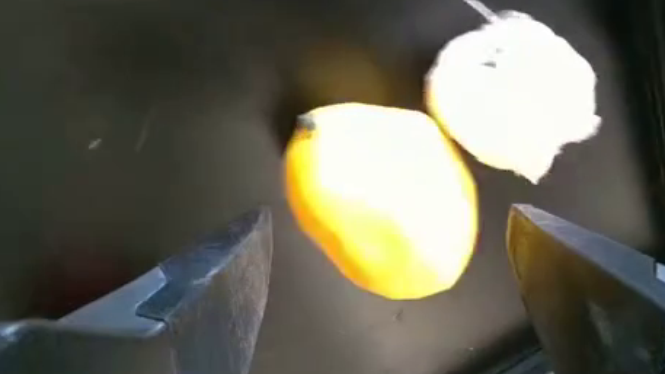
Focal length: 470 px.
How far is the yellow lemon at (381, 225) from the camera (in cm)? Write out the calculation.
True size ≈ 5.8 cm
Edge pixels: (381, 106), (381, 294)
Size in the image = 294 - 106 = 188 px
Distance = focal length * true size / size in the image = 470 * 5.8 / 188 = 14.5 cm
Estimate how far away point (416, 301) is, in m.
0.211
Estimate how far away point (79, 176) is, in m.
0.144
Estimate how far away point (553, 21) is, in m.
0.165
